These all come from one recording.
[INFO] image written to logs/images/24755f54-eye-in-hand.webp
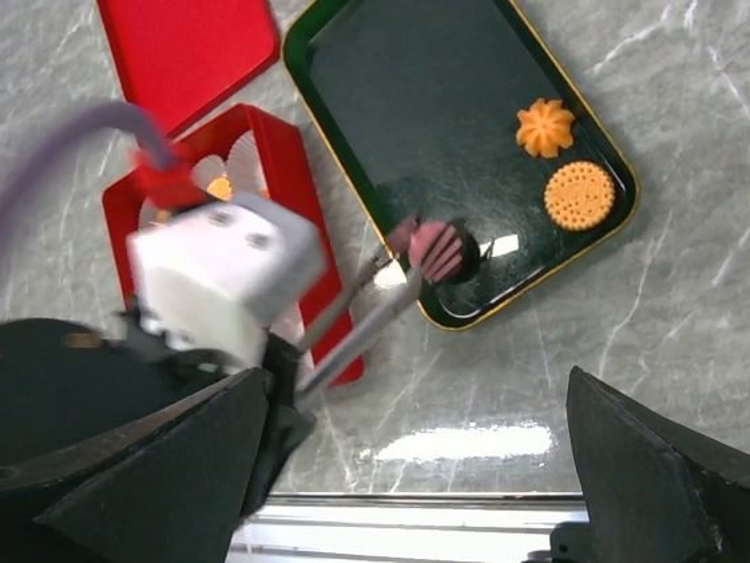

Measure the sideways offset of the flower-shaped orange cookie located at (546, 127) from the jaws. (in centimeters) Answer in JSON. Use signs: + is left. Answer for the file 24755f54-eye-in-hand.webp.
{"left_cm": -8.6}

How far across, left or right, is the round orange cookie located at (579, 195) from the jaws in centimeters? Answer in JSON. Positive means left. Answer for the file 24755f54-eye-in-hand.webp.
{"left_cm": -10.8}

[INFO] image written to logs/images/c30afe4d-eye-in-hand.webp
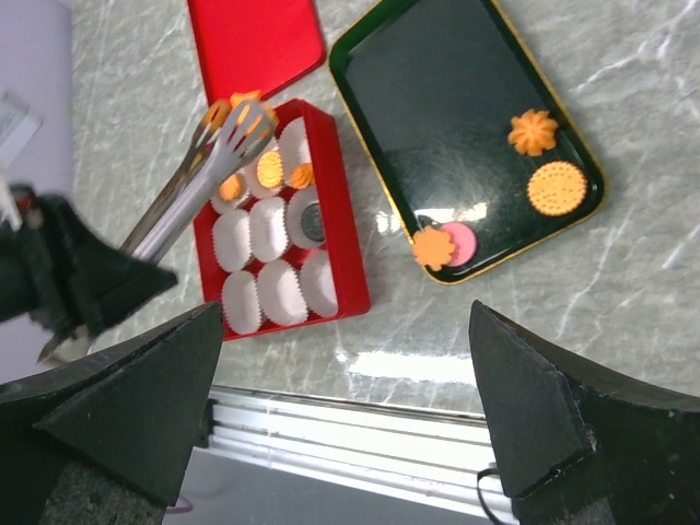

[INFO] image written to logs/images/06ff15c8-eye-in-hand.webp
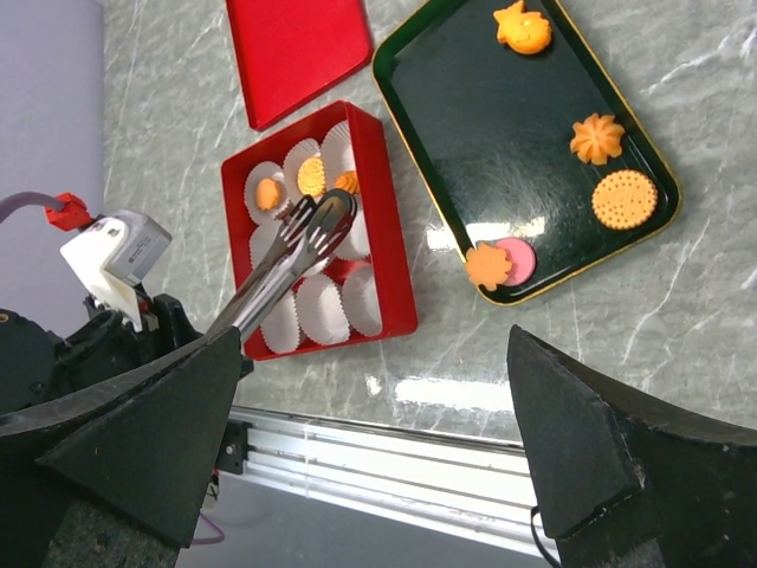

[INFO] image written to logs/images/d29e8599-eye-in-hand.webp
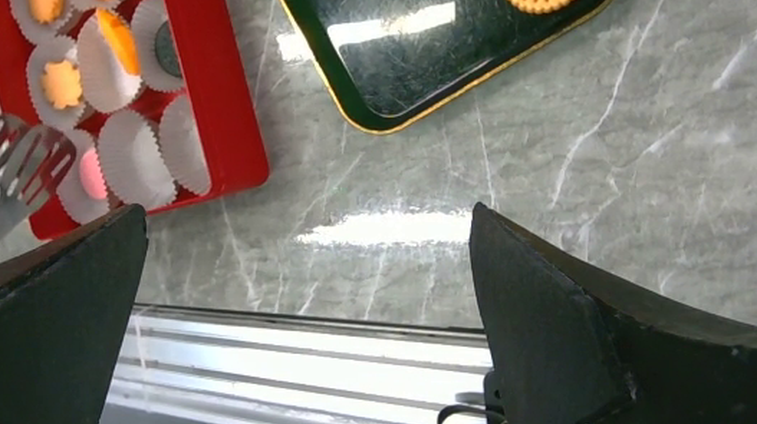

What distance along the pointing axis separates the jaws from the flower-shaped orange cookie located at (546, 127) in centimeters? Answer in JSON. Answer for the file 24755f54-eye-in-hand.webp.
{"estimate_cm": 26.6}

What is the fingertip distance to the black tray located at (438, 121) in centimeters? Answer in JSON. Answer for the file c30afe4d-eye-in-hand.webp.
{"estimate_cm": 35.6}

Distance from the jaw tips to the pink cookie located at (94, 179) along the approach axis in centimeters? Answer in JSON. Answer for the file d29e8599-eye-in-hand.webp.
{"estimate_cm": 21.2}

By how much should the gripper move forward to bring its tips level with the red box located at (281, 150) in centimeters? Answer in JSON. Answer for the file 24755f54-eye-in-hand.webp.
{"estimate_cm": 31.5}

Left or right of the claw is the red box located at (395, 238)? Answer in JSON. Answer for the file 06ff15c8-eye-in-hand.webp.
{"estimate": "right"}

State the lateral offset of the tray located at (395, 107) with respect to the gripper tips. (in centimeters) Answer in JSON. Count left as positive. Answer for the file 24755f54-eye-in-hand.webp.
{"left_cm": 2.8}

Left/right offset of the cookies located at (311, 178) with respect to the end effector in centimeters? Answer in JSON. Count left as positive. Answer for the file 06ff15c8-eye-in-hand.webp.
{"left_cm": 8.7}

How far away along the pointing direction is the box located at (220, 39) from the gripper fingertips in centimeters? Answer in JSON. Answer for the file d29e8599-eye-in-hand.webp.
{"estimate_cm": 23.8}

